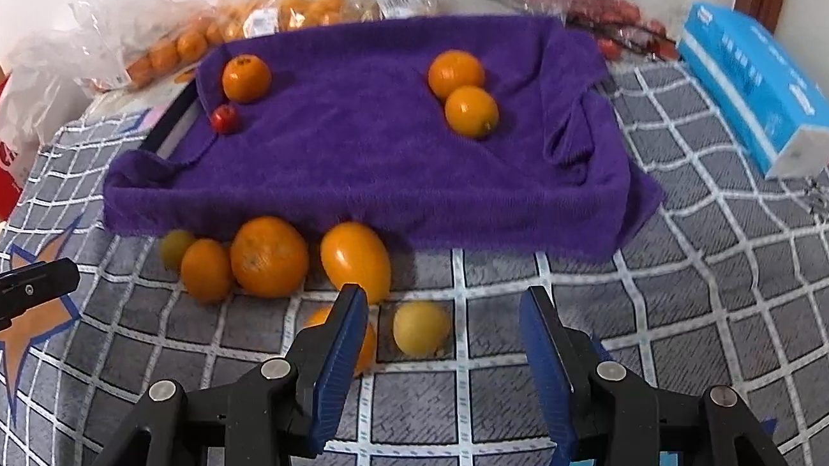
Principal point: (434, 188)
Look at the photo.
**Estimate the camera-relative 3D coordinates of the blue tissue pack. Units: centimetres. Axes: x right, y down, z forward.**
[22.3, -7.6, 19.4]

